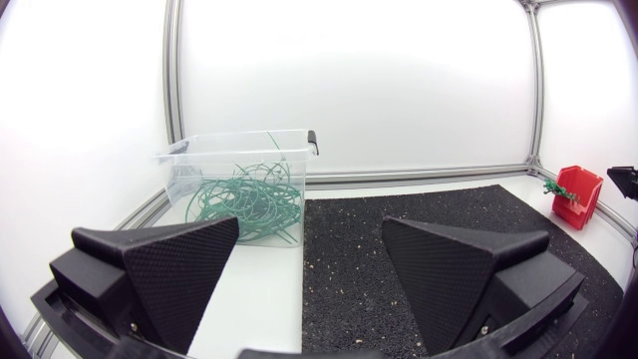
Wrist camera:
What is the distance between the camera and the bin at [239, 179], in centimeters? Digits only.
31.9
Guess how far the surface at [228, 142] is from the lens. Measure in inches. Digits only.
18.6
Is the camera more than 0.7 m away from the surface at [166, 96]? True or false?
false
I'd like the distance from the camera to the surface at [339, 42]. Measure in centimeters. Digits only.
53.4
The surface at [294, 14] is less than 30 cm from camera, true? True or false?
false
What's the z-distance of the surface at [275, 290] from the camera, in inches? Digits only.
10.8
